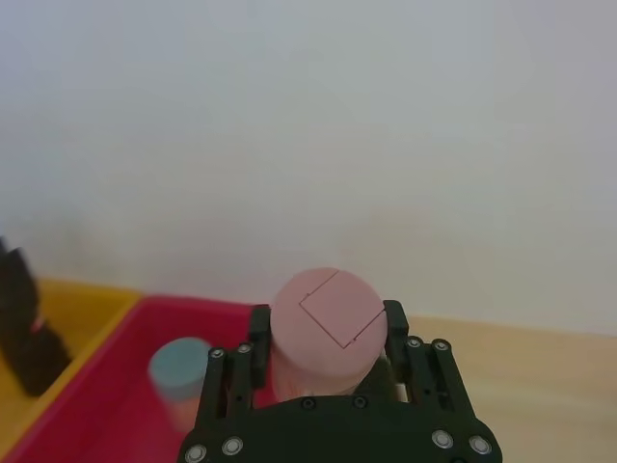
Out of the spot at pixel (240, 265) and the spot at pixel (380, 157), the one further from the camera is the spot at pixel (240, 265).
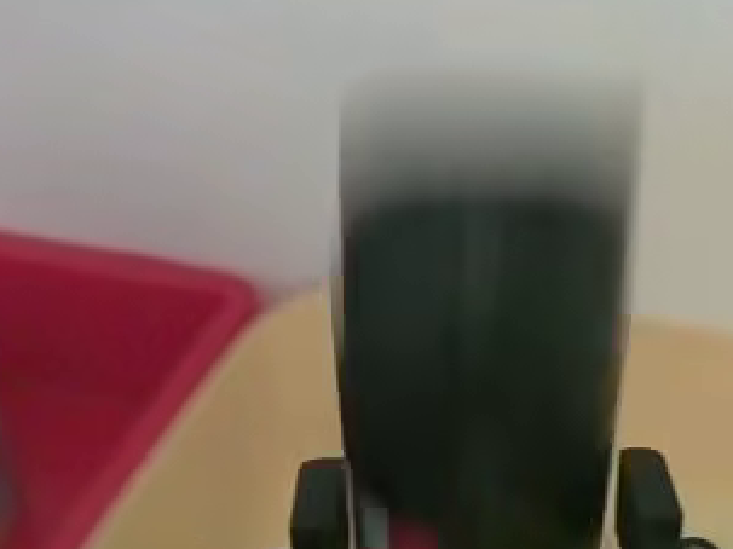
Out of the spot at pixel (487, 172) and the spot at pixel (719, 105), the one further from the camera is the spot at pixel (719, 105).
